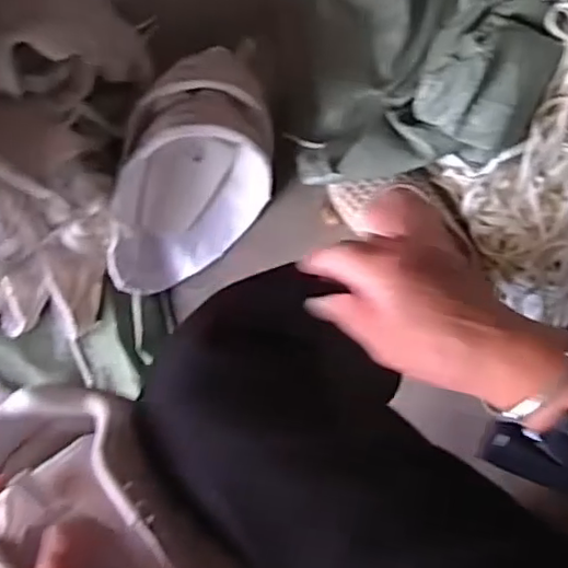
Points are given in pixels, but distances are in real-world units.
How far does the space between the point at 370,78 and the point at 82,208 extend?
0.363m

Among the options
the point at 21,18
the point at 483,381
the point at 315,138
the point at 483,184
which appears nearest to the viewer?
the point at 483,381

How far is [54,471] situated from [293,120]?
56.4cm

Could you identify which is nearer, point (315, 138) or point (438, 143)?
point (438, 143)

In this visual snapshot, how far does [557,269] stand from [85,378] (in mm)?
580

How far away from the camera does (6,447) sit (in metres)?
0.401

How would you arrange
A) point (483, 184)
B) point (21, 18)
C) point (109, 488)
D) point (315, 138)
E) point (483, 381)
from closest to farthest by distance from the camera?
point (483, 381), point (109, 488), point (21, 18), point (483, 184), point (315, 138)

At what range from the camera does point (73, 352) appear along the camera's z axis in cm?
85.8

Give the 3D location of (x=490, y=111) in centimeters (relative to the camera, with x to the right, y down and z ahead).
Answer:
(21.1, -17.5, 67.6)

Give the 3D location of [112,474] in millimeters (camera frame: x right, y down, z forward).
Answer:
(-92, 103, 360)

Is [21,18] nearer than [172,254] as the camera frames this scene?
Yes

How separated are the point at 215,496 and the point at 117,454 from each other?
58 mm

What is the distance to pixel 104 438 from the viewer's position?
14.60 inches

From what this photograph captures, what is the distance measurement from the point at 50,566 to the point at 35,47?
47.6 centimetres

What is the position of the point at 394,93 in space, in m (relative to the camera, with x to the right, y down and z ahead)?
(0.129, -0.216, 0.779)

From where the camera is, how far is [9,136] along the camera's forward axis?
652 millimetres

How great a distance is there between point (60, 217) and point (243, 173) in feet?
0.778

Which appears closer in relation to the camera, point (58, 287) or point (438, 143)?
point (438, 143)

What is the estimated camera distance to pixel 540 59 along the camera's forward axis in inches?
26.58

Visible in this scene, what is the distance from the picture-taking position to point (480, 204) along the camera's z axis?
0.701m

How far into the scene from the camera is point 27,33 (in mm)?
642

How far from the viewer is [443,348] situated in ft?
1.096

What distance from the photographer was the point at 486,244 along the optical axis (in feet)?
2.275
